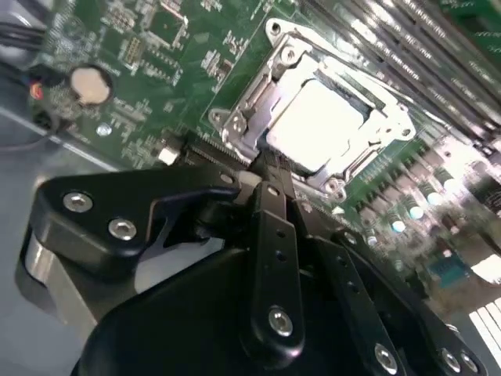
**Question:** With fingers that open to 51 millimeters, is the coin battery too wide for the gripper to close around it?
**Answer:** no

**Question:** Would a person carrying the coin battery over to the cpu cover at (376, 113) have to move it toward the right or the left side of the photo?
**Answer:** right

